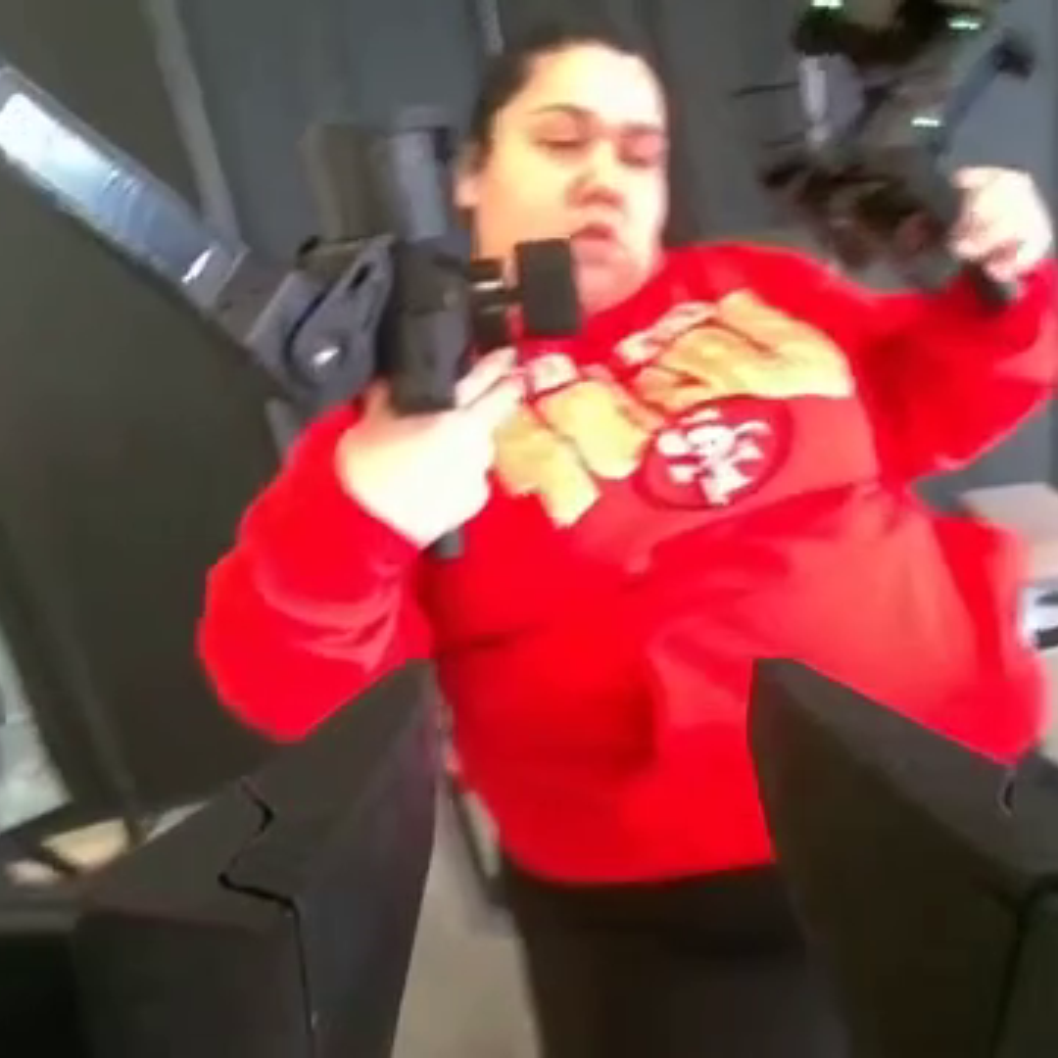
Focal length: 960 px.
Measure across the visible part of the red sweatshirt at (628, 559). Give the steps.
Real size: about 48.1 cm
Edges: (610, 880), (645, 287)
Size in the image = sqrt((645 - 610)^2 + (880 - 287)^2) = 594 px
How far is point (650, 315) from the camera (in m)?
0.798
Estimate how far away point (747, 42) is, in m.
1.586
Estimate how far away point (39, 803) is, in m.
2.049
